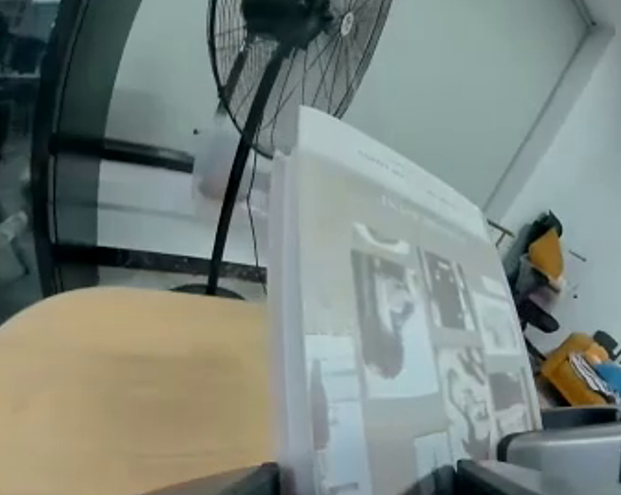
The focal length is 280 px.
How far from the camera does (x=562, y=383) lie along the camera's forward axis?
1166 millimetres

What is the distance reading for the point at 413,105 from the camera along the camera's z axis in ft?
4.409

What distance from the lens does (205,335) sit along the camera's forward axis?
0.395m

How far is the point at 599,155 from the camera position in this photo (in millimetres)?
1501

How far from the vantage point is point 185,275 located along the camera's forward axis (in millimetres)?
1234

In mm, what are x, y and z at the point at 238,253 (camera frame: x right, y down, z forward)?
(-318, 18, 1266)

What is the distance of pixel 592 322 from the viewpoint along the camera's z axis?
1.430 meters

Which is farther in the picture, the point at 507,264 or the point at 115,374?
the point at 507,264

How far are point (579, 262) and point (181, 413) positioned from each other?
2.596 m

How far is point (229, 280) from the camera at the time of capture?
1.303 m

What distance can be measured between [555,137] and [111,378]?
7.367 feet

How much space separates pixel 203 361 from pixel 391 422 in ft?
1.117

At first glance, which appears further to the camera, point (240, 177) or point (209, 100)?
point (209, 100)

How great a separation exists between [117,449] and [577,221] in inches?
108.57

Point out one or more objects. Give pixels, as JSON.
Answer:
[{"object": "black cabinet", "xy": [4, 105]}, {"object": "standing fan", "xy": [299, 2]}, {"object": "book", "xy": [382, 400]}]

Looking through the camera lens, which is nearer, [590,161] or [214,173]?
[214,173]

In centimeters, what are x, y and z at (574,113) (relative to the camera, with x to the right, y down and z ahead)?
(157.9, -100.3, 131.3)

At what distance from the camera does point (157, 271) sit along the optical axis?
1183 millimetres
